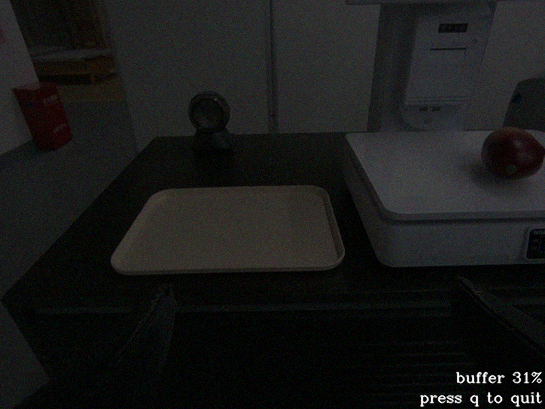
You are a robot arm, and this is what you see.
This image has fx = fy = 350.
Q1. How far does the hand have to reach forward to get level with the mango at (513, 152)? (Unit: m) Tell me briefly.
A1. Looks like 0.314m.

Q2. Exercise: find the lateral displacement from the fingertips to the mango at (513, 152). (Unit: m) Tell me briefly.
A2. 0.274m right, more or less.

